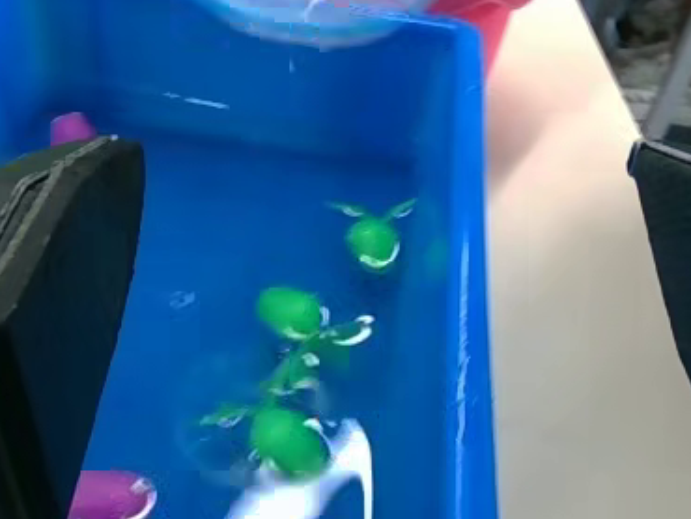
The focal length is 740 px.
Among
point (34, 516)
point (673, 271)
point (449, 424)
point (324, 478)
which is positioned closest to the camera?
point (34, 516)

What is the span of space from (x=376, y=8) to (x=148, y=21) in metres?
0.090

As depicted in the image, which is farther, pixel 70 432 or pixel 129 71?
pixel 129 71

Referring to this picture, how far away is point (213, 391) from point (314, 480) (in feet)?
0.132

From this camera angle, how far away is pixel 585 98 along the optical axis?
41.2cm

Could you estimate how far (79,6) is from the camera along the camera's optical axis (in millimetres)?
280

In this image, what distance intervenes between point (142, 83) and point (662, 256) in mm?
251

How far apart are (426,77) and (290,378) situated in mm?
127

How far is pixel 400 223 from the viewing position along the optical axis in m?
0.284

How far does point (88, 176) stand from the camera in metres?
0.074

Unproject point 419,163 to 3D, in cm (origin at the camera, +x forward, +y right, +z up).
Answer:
(29.6, 3.0, 4.0)

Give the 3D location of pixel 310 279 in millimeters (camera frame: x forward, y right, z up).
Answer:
(257, -12, -6)

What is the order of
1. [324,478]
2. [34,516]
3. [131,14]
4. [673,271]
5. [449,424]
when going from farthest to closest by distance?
[131,14] > [324,478] > [449,424] > [673,271] > [34,516]

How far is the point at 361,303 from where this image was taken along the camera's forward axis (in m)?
0.252

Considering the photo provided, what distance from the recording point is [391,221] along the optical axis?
283mm

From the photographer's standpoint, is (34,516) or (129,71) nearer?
(34,516)

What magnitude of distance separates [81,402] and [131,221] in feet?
0.085

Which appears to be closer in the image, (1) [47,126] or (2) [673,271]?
(2) [673,271]

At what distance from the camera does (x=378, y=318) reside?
24.8 cm

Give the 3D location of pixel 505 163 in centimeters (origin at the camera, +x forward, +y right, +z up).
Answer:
(35.3, 7.7, 4.7)

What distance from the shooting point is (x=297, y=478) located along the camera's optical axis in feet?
0.673

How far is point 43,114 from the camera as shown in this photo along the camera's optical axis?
0.997 ft
